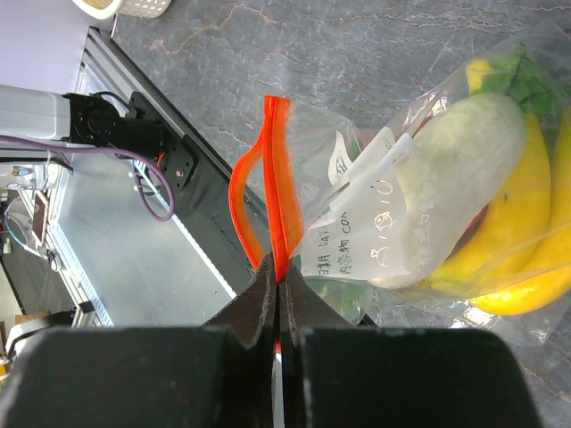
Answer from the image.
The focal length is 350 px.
What's the length of the vector from the point at (426, 155) to the point at (169, 137) (centimeters)? Answer: about 43.1 centimetres
depth of the point at (179, 40) relative to the point at (413, 241), how much more
Measure in centimeters. Answer: about 32.3 centimetres
If you measured from the camera, would the point at (169, 137) or the point at (83, 318) be closer? Answer: the point at (169, 137)
Checking: how far is the point at (426, 155) from my camera right now (centimeters)? Answer: about 20.1 centimetres
What is the distance between the camera and the point at (476, 176) (centimeters)? Answer: about 19.6 centimetres
Quick one: depth of the point at (30, 233) (centimeters)? Answer: about 102.8 centimetres
How much distance lies between the point at (179, 40) and the point at (413, 241), point to point (centimeters)? Answer: about 48.0 centimetres
